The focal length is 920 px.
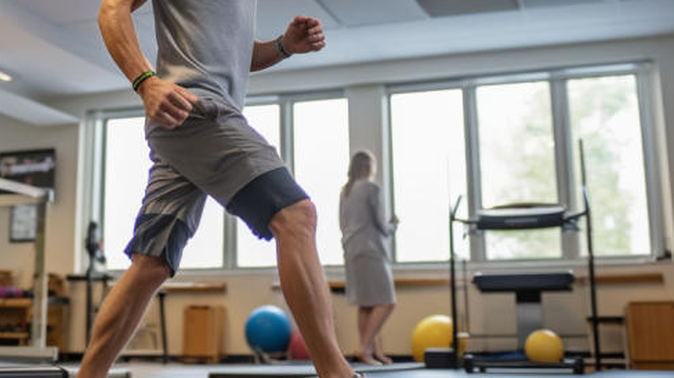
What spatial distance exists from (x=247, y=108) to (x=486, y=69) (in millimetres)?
2405

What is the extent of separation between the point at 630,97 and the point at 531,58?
0.90 meters

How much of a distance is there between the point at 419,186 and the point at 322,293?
23.3 ft

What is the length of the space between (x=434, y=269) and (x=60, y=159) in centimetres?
403

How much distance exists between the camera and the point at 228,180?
1643 millimetres

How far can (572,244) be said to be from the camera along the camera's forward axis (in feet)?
27.3

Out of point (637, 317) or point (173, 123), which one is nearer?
point (173, 123)

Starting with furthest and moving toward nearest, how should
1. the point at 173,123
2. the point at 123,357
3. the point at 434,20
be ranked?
the point at 123,357 > the point at 434,20 > the point at 173,123

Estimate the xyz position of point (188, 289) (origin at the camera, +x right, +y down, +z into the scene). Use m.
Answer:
(-1.42, 0.96, 8.75)

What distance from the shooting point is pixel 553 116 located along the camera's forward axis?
28.0 feet

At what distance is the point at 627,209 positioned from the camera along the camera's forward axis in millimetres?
8308

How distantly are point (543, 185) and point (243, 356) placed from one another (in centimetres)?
313

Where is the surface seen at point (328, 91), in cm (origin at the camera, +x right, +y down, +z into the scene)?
(-9, -96, 907)

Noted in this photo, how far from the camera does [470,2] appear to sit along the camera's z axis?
7.09 meters

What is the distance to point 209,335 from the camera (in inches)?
336

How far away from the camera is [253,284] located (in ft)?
28.8

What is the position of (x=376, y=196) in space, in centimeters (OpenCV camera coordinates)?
(26, 5, 626)

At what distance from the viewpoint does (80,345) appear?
9.07 meters

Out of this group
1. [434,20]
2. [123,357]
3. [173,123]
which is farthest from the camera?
[123,357]

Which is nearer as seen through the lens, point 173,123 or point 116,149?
point 173,123

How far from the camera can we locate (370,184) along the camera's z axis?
6272 millimetres

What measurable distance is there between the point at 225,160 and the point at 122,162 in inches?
323
